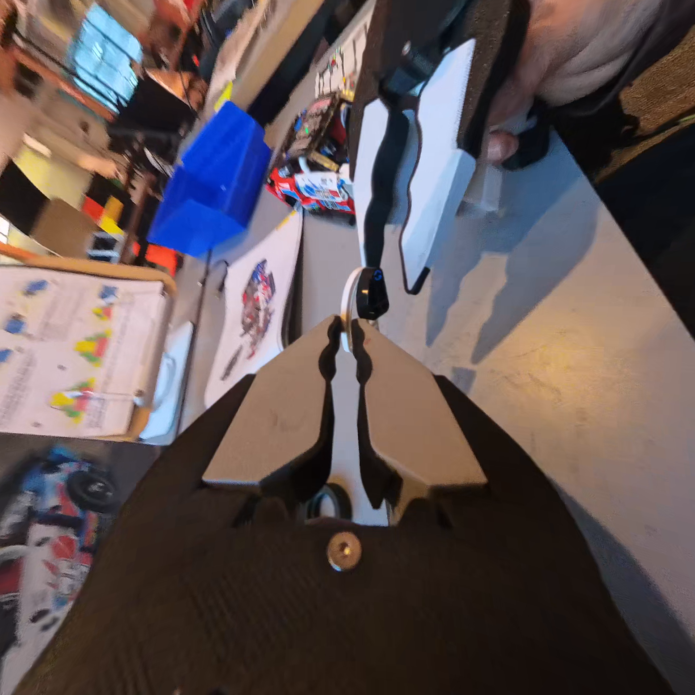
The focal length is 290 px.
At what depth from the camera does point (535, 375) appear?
0.560 ft

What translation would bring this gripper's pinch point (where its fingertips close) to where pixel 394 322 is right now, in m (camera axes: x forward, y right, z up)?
(0.100, 0.041, 0.007)

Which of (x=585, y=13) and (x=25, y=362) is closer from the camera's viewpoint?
(x=585, y=13)

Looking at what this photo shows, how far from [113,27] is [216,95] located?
653.8 centimetres

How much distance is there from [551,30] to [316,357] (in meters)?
0.182

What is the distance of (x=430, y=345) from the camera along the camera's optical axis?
8.74 inches

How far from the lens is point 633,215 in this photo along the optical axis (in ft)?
0.776

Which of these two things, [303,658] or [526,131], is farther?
[526,131]

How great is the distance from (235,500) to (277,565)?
18mm

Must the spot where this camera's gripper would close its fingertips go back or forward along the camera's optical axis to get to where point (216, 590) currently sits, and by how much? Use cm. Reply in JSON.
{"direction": "back", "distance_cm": 10.7}

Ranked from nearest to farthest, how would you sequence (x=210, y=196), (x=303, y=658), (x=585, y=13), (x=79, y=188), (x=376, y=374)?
(x=303, y=658), (x=376, y=374), (x=585, y=13), (x=210, y=196), (x=79, y=188)

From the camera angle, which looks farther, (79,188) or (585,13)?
(79,188)

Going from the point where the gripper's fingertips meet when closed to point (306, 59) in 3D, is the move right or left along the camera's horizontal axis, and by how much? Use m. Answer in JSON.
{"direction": "left", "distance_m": 0.080}

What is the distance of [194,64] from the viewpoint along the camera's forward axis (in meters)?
2.803

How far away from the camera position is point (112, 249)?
175.4 centimetres

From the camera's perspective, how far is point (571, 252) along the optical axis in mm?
177

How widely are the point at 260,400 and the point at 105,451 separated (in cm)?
38.0

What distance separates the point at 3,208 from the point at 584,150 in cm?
214.1

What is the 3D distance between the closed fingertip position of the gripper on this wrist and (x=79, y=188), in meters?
7.053

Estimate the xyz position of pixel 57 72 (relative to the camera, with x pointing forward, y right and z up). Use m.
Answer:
(4.466, -4.449, 4.205)

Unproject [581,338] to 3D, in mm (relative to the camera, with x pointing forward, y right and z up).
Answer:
(161, 130, 5)

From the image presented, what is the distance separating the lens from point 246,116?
0.545 m

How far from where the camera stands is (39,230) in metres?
1.491

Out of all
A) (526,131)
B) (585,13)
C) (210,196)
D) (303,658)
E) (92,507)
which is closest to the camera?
(303,658)

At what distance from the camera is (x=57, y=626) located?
279 mm

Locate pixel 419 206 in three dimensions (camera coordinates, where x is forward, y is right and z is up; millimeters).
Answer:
(140, 35, 68)

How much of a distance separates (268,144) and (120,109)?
599mm
